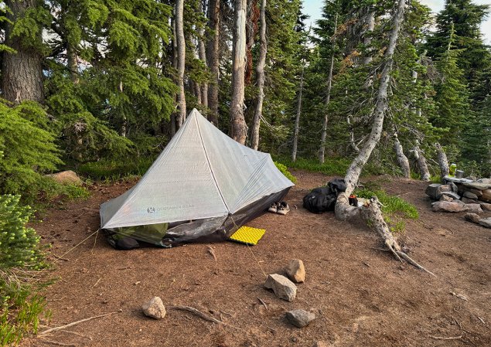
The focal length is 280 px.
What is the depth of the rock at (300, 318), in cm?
336.1
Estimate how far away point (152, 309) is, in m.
3.35
